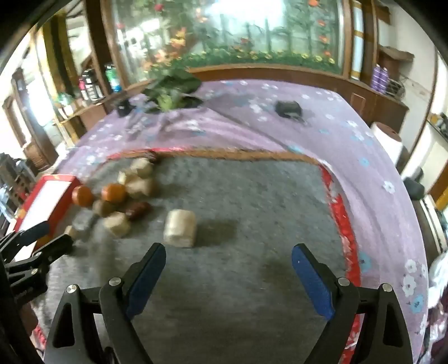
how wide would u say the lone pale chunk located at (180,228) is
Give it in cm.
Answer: 3.0
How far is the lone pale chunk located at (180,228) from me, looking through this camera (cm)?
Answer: 14.5
